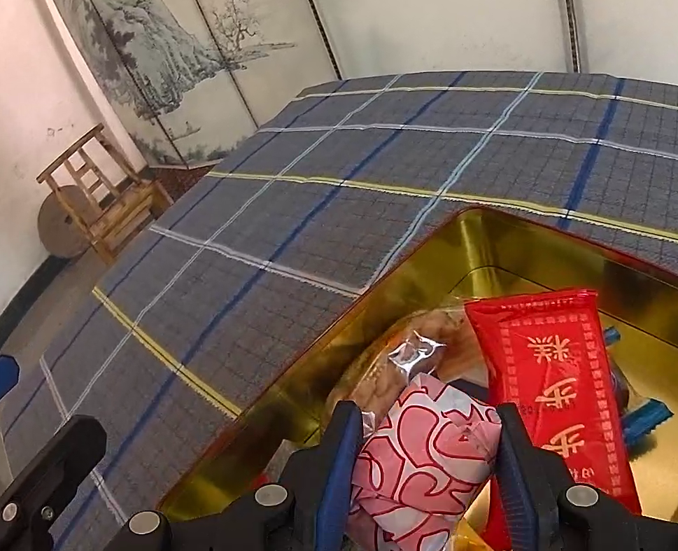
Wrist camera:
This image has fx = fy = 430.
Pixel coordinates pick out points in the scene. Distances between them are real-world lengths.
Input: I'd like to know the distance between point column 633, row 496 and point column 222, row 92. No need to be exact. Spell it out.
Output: fifty-six inches
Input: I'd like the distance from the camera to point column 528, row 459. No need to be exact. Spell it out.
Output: three inches
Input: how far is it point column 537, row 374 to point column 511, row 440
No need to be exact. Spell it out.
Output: three inches
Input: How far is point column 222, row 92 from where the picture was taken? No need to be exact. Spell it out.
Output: fifty inches
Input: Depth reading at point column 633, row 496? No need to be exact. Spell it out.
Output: four inches
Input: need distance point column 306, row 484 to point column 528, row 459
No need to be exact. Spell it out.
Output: two inches
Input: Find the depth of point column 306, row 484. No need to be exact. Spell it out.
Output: three inches
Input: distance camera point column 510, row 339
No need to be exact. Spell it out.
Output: six inches
